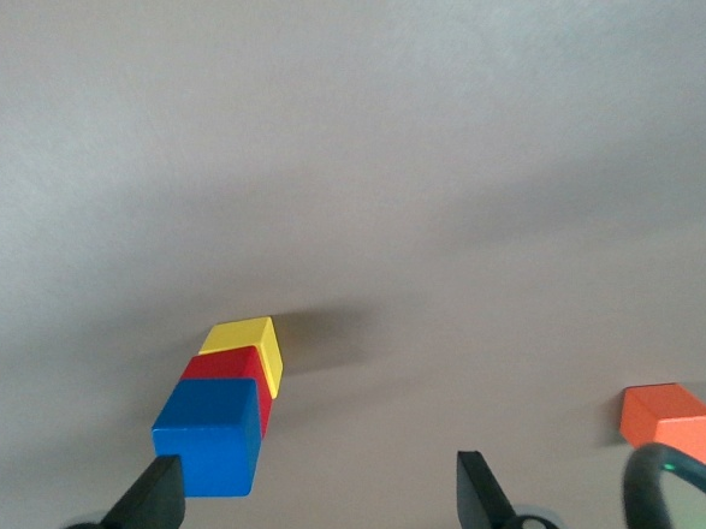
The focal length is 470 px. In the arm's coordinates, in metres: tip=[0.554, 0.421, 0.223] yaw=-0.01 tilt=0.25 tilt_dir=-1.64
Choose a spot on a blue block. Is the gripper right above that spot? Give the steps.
Blue block: pixel (209, 437)
Where the gripper would land: (337, 266)
Offset right in the image ~ -0.067 m
Offset up in the image ~ -0.050 m
Image right, in the arm's axes = (cos(yaw), sin(yaw)) = (cos(-0.01), sin(-0.01)) = (1.000, -0.010)
Image up, in the arm's axes = (-sin(yaw), cos(yaw)) = (0.010, 1.000)
Move = offset right * image right + offset up * image up = -0.067 * (1.000, -0.010) + (-0.050) * (0.010, 1.000) = (-0.068, -0.049) m
Goal = tip + move = (0.554, 0.421) + (-0.068, -0.049) = (0.486, 0.372) m
Distance to move = sqrt((-0.068)**2 + (-0.049)**2) = 0.084 m
Lined up (within 0.02 m)? 0.084 >= 0.02, so no
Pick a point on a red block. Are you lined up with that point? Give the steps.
Red block: pixel (230, 364)
Where the gripper would land: (337, 266)
Offset right in the image ~ -0.072 m
Offset up in the image ~ -0.046 m
Image right, in the arm's axes = (cos(yaw), sin(yaw)) = (cos(-0.01), sin(-0.01)) = (1.000, -0.010)
Image up, in the arm's axes = (-sin(yaw), cos(yaw)) = (0.010, 1.000)
Move = offset right * image right + offset up * image up = -0.072 * (1.000, -0.010) + (-0.046) * (0.010, 1.000) = (-0.072, -0.045) m
Goal = tip + move = (0.554, 0.421) + (-0.072, -0.045) = (0.482, 0.376) m
Distance to move = sqrt((-0.072)**2 + (-0.045)**2) = 0.085 m
Lined up (within 0.02 m)? 0.085 >= 0.02, so no
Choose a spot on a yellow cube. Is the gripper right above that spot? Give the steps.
Yellow cube: pixel (248, 343)
Where the gripper would land: (337, 266)
Offset right in the image ~ -0.066 m
Offset up in the image ~ -0.045 m
Image right, in the arm's axes = (cos(yaw), sin(yaw)) = (cos(-0.01), sin(-0.01)) = (1.000, -0.010)
Image up, in the arm's axes = (-sin(yaw), cos(yaw)) = (0.010, 1.000)
Move = offset right * image right + offset up * image up = -0.066 * (1.000, -0.010) + (-0.045) * (0.010, 1.000) = (-0.066, -0.044) m
Goal = tip + move = (0.554, 0.421) + (-0.066, -0.044) = (0.488, 0.377) m
Distance to move = sqrt((-0.066)**2 + (-0.044)**2) = 0.079 m
Lined up (within 0.02 m)? 0.079 >= 0.02, so no
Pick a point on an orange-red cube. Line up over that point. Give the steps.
Orange-red cube: pixel (669, 421)
Where the gripper would land: (337, 266)
Offset right in the image ~ 0.269 m
Offset up in the image ~ -0.120 m
Image right, in the arm's axes = (cos(yaw), sin(yaw)) = (cos(-0.01), sin(-0.01)) = (1.000, -0.010)
Image up, in the arm's axes = (-sin(yaw), cos(yaw)) = (0.010, 1.000)
Move = offset right * image right + offset up * image up = 0.269 * (1.000, -0.010) + (-0.120) * (0.010, 1.000) = (0.268, -0.123) m
Goal = tip + move = (0.554, 0.421) + (0.268, -0.123) = (0.822, 0.298) m
Distance to move = sqrt(0.268**2 + (-0.123)**2) = 0.295 m
Already lined up (within 0.02 m)? 0.295 >= 0.02, so no
